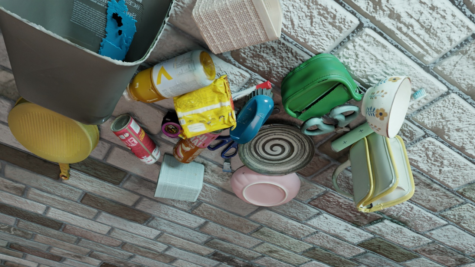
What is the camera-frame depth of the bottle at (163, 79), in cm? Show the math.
Edge pixels: (124, 95), (213, 63)
Actual size across the line of sight ≈ 18.0 cm
Apparent size = √((213 − 124)² + (95 − 63)²) = 95 px
Focal length ≈ 340 px
Depth = focal length × actual size ÷ apparent size = 340 × 18.0 ÷ 95 = 64.4 cm
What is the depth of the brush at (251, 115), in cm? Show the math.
Edge pixels: (270, 89), (237, 142)
Actual size across the line of sight ≈ 12.6 cm
Apparent size = √((270 − 237)² + (142 − 89)²) = 62 px
Depth = focal length × actual size ÷ apparent size = 340 × 12.6 ÷ 62 = 69.1 cm
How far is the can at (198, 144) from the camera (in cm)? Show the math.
Edge pixels: (181, 162), (213, 132)
Actual size across the line of sight ≈ 10.0 cm
Apparent size = √((213 − 181)² + (162 − 132)²) = 44 px
Depth = focal length × actual size ÷ apparent size = 340 × 10.0 ÷ 44 = 77.3 cm
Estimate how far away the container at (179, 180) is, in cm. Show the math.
Edge pixels: (158, 174), (202, 184)
Actual size across the line of sight ≈ 11.6 cm
Apparent size = √((202 − 158)² + (184 − 174)²) = 45 px
Depth = focal length × actual size ÷ apparent size = 340 × 11.6 ÷ 45 = 87.6 cm
